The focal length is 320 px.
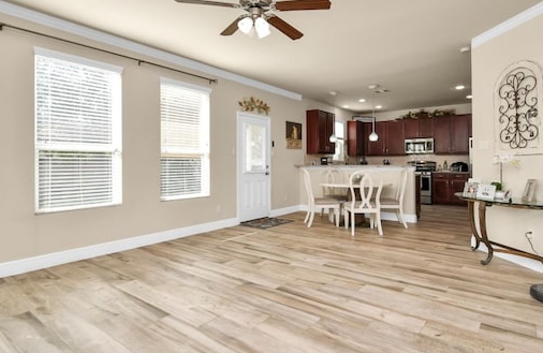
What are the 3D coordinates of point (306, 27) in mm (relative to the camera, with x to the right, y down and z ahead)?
(405, -1718, 3529)

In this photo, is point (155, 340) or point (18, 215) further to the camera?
point (18, 215)

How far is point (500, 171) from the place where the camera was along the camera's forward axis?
3.47 meters

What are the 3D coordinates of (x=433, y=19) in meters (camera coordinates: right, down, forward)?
(1.77, -1.72, 3.29)

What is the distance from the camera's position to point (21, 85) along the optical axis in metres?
3.28

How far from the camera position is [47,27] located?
11.2ft

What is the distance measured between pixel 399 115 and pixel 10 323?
30.3ft

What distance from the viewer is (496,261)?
3.43m

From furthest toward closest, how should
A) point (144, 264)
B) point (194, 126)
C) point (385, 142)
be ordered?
1. point (385, 142)
2. point (194, 126)
3. point (144, 264)

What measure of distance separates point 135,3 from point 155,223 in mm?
2765

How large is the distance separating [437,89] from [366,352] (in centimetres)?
623

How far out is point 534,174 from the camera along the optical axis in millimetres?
3096

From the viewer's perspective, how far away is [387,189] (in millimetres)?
6092

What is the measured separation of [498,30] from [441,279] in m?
2.86

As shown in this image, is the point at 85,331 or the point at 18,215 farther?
the point at 18,215

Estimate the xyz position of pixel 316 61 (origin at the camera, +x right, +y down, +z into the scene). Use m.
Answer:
(0.70, -1.79, 4.79)

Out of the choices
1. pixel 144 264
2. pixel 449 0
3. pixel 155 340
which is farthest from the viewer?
pixel 144 264

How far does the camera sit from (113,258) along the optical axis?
12.6ft

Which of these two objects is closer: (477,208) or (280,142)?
(477,208)

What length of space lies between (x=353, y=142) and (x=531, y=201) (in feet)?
20.6

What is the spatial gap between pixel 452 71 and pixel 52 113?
19.2 feet

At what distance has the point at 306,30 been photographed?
11.9ft

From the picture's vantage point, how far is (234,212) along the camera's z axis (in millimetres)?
5734
